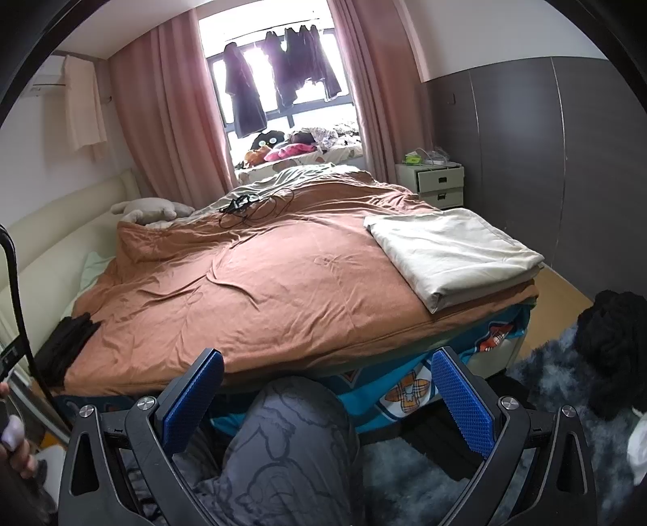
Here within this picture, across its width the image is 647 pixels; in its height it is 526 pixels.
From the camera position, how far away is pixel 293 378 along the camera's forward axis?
44.1cm

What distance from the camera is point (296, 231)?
0.940 meters

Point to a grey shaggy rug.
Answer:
(546, 372)

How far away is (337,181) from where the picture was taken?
3.937ft

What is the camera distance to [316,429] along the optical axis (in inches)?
12.74

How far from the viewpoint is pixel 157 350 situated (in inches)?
19.25

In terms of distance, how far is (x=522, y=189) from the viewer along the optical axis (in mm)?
1094

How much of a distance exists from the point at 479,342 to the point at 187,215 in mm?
1853

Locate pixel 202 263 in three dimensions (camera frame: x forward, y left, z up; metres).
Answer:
(0.916, 0.494, 0.062)

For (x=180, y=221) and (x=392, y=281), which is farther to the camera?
(x=180, y=221)

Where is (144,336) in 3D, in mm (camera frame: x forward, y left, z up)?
(551, 505, -160)

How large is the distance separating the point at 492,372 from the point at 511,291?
29.1cm

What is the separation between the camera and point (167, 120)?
142.1cm

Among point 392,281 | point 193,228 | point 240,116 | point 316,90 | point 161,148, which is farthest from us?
point 316,90

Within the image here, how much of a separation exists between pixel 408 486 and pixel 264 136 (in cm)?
287.1

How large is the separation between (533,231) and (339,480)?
1589mm

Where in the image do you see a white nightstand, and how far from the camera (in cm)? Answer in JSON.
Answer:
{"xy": [440, 184], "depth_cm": 161.5}

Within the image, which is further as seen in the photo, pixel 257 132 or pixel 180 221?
pixel 257 132

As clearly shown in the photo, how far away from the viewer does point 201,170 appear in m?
1.726
